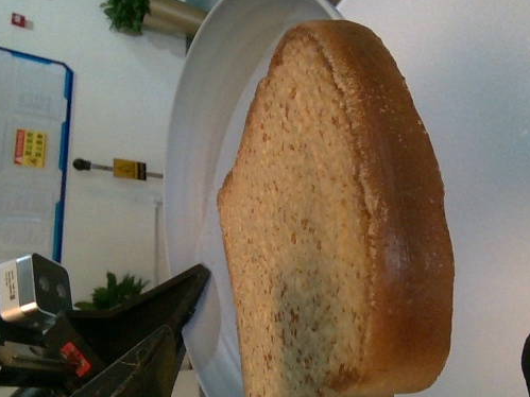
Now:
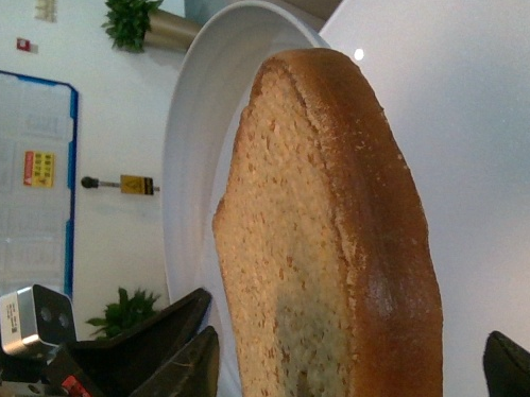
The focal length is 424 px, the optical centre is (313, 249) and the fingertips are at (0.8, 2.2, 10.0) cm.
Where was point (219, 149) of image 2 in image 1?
[225, 127]
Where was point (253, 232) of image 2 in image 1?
[263, 202]
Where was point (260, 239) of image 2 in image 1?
[272, 207]
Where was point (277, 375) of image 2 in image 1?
[283, 337]
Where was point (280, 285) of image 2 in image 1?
[292, 248]
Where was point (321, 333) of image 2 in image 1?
[336, 288]
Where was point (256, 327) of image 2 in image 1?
[261, 295]
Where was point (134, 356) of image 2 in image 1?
[132, 327]
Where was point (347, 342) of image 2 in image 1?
[366, 290]
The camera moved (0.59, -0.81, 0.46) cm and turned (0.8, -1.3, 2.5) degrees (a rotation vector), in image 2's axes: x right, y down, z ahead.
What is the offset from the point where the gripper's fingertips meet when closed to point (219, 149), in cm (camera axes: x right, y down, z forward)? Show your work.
Match in image 1: (225, 127)
Lens distortion: small
Corrected for the turn = (225, 127) rotated by (-0.8, 1.3, -2.5) degrees = (230, 138)
Disparity in x = 230 - 219 = 11 px
Pixels from centre = 230 - 313 = -83 px
Depth = (focal length * move right - pixels from centre * move ahead) / disparity = (424 * 0.59 - (-83) * 0.46) / 11 = (250.16 - (-38.18)) / 11 = 288.34 / 11 = 26.2 cm
Right of the camera = (x - centre x) * depth / focal length = (219 - 313) * 26.2 / 424 = -5.8 cm
Down from the camera = (y - centre y) * depth / focal length = (149 - 249) * 26.2 / 424 = -6.2 cm
From the fingertips = (right, down, depth) - fingertips = (-5.8, -6.2, 26.2) - (0.8, 2.2, 10.0) = (-6.6, -8.4, 16.2) cm
If I closed now, would that point be between the fingertips? no
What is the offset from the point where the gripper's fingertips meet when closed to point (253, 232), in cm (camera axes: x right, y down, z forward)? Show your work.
Match in image 1: (263, 202)
Lens distortion: small
Corrected for the turn = (263, 202) rotated by (-0.8, 1.3, -2.5) degrees = (271, 210)
Disparity in y = 210 - 232 = -22 px
Pixels from centre = 210 - 249 = -39 px
Depth = (focal length * move down - pixels from centre * move ahead) / disparity = (424 * (-0.81) - (-39) * 0.46) / (-22) = (-343.44 - (-17.94)) / (-22) = -325.5 / (-22) = 14.8 cm
Right of the camera = (x - centre x) * depth / focal length = (253 - 313) * 14.8 / 424 = -2.1 cm
Down from the camera = (y - centre y) * depth / focal length = (232 - 249) * 14.8 / 424 = -0.6 cm
From the fingertips = (right, down, depth) - fingertips = (-2.1, -0.6, 14.8) - (0.8, 2.2, 10.0) = (-2.9, -2.8, 4.8) cm
If I closed now, would that point be between the fingertips? no
